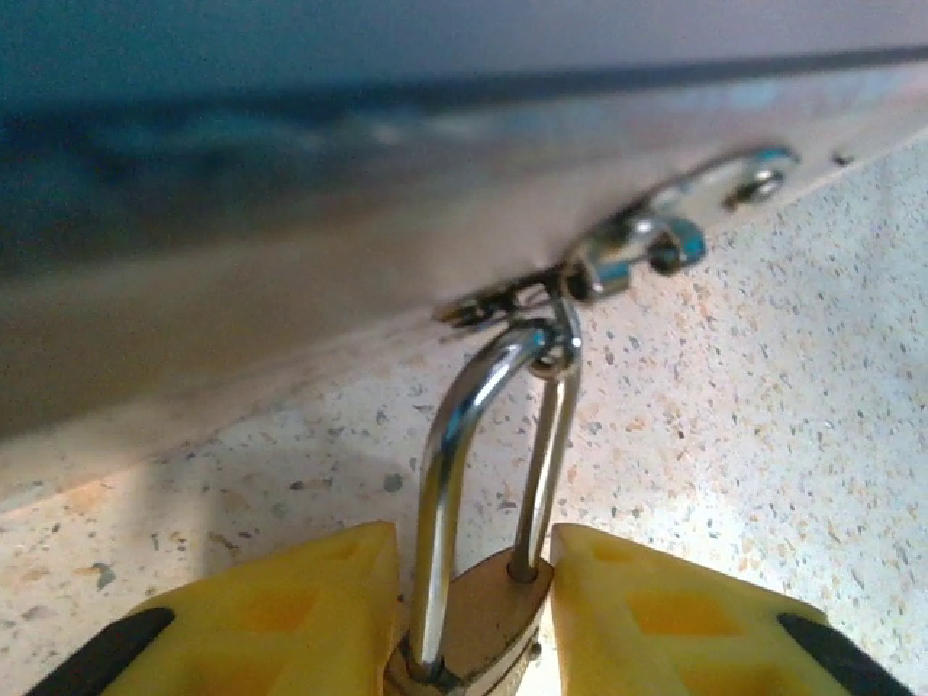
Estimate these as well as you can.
Input: The padlock @ x=470, y=630 — how much sideways and how much up or down to line up? Measure in mm.
Output: 0 mm left, 8 mm down
Input: How far from the camera would you say the padlock @ x=470, y=630 is? Measure in mm.
Output: 89 mm
